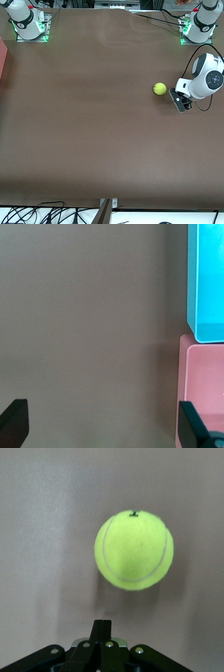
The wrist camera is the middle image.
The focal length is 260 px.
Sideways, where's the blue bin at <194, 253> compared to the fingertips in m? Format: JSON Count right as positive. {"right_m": 0.137}
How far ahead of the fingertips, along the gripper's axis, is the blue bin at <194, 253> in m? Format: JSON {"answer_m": 0.289}
